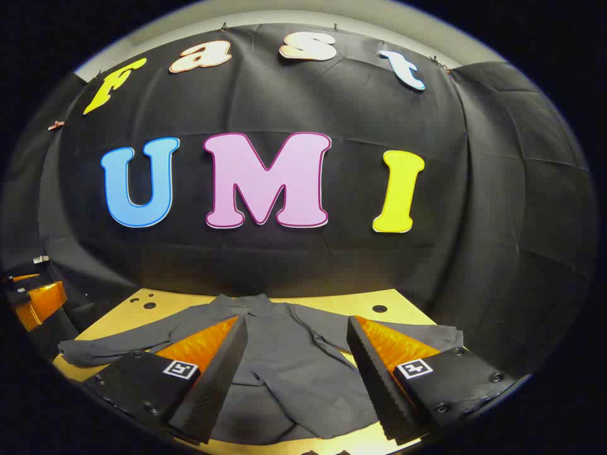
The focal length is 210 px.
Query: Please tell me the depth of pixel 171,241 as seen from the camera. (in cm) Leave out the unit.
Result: 56.2
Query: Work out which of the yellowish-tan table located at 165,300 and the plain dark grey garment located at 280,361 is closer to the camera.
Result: plain dark grey garment
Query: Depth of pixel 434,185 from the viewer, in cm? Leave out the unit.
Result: 67.0
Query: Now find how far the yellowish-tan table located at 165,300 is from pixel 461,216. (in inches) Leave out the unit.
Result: 51.2
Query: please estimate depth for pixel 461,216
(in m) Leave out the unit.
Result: 0.734
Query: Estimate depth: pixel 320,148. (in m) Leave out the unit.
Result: 0.558
